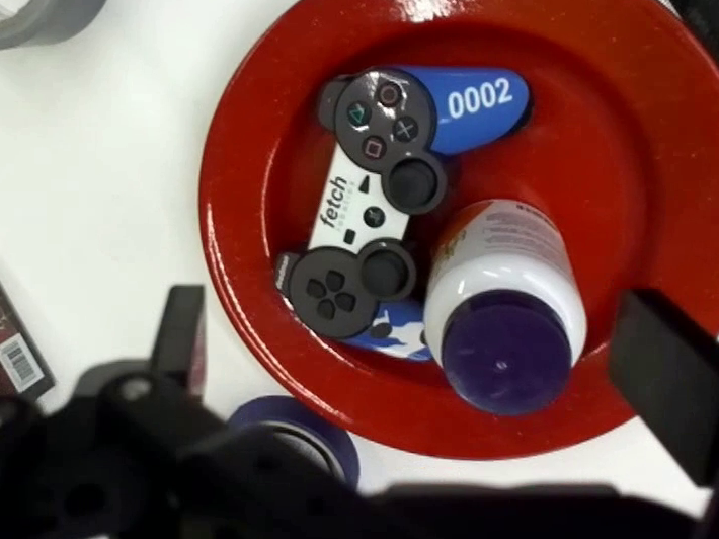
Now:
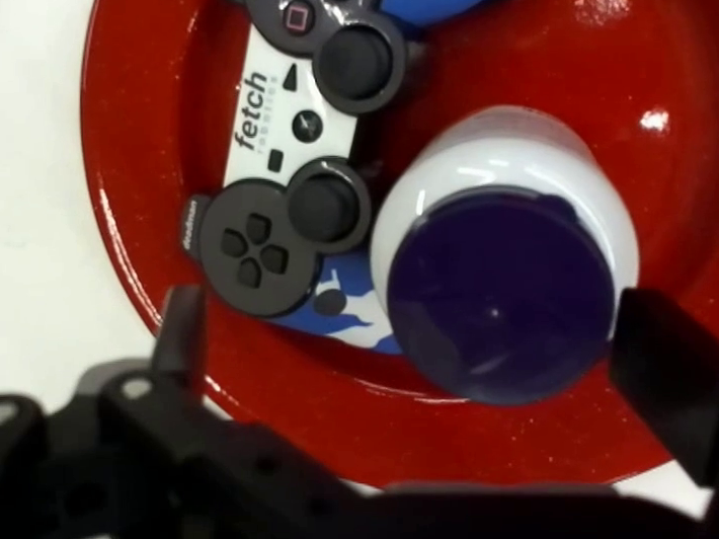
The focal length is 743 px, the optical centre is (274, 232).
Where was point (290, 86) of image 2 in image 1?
[363, 189]
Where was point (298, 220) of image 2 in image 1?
[367, 281]
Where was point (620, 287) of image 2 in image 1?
[571, 359]
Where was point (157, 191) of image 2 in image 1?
[251, 241]
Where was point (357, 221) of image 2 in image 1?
[406, 282]
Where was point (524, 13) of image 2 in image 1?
[519, 140]
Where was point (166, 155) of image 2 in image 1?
[258, 214]
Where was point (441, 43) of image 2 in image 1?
[461, 155]
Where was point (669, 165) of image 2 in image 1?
[610, 246]
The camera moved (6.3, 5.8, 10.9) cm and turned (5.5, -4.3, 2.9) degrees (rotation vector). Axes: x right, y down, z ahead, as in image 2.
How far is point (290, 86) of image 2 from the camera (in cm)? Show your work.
Match in image 1: (363, 189)
Lens distortion: small
Without the rotation = (363, 189) rotated by (-5.5, 4.3, -2.9) degrees = (420, 254)
Shift in y = 254 − 86 = 168 px
Pixels from centre = 254 − 232 = 22 px
Depth = (focal length × move down − pixels from centre × move ahead) / shift = (743 × 5.8 − 22 × 10.9) / 168 = (4309.4 − 239.8) / 168 = 4069.6 / 168 = 24.2 cm
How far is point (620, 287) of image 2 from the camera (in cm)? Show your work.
Match in image 1: (571, 359)
Lens distortion: small
Without the rotation = (571, 359) rotated by (-5.5, 4.3, -2.9) degrees = (653, 422)
Shift in y = 422 − 287 = 135 px
Pixels from centre = 422 − 232 = 190 px
Depth = (focal length × move down − pixels from centre × move ahead) / shift = (743 × 5.8 − 190 × 10.9) / 135 = (4309.4 − 2071) / 135 = 2238.4 / 135 = 16.6 cm
